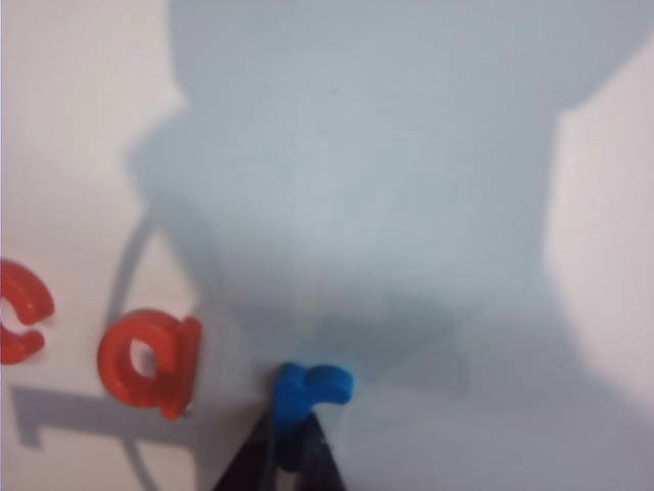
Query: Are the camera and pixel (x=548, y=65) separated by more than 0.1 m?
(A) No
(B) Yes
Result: A
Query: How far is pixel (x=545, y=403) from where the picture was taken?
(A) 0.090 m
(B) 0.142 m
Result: A
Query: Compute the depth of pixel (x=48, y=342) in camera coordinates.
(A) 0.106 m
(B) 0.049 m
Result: A
